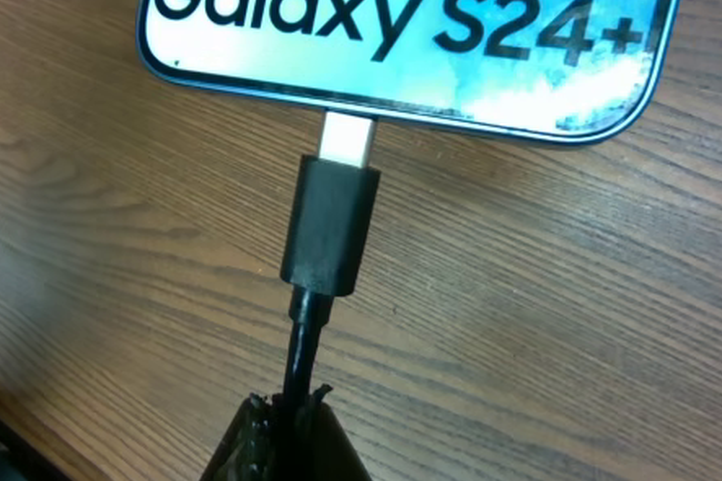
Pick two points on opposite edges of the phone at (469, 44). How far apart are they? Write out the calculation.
Real size ≈ 7.6 cm
Edges: (137, 44), (665, 44)
Size in pixels = 665 − 137 = 528 px
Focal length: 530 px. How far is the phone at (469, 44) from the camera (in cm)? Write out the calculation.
Depth = focal length × real size / size in pixels = 530 × 7.6 / 528 = 7.6 cm
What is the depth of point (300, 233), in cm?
8.4
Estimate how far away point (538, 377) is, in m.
0.259
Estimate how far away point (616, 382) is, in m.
0.246
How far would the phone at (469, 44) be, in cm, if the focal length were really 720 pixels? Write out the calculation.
Depth = focal length × real size / size in pixels = 720 × 7.6 / 528 = 10.4 cm
